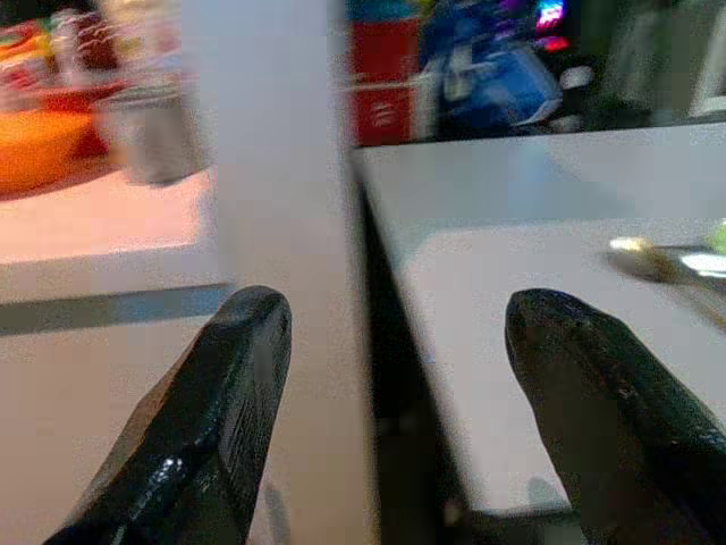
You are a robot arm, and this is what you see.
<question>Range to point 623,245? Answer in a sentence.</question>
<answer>Measured from the camera, point 623,245 is 43.2 centimetres away.</answer>
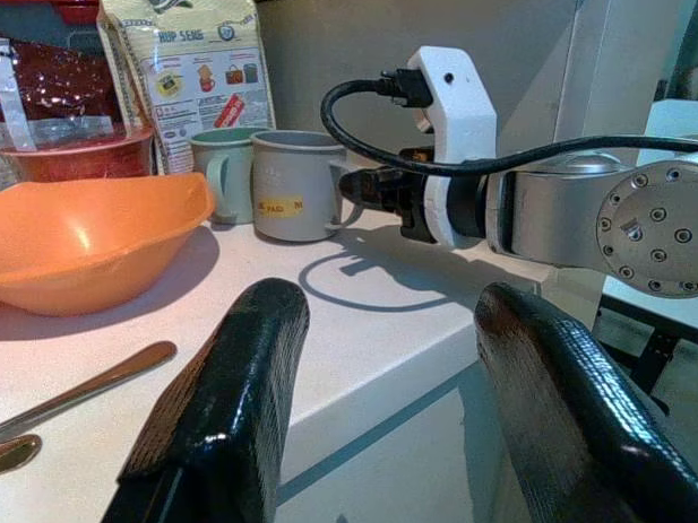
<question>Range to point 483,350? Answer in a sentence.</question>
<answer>Measured from the camera, point 483,350 is 10.4 centimetres away.</answer>
